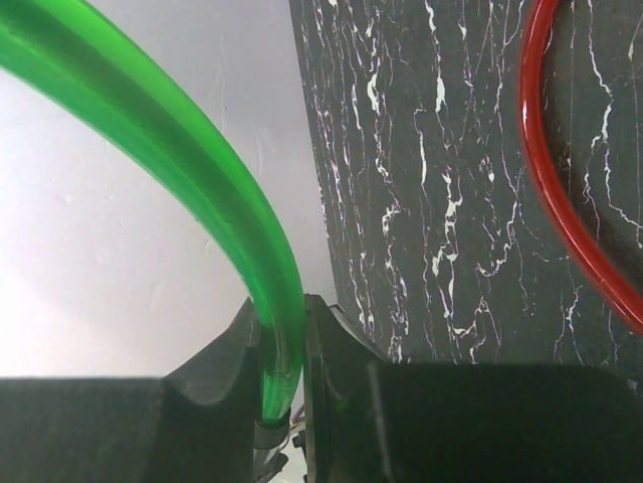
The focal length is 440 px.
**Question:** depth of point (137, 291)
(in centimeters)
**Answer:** ~75.4 centimeters

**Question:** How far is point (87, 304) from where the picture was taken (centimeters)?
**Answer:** ~73.4 centimeters

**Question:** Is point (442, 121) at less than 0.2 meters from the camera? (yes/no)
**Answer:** no

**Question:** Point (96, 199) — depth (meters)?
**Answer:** ~0.697 meters

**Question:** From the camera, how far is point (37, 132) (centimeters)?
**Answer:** ~64.7 centimeters

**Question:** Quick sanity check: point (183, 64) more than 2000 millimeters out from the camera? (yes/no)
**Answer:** no

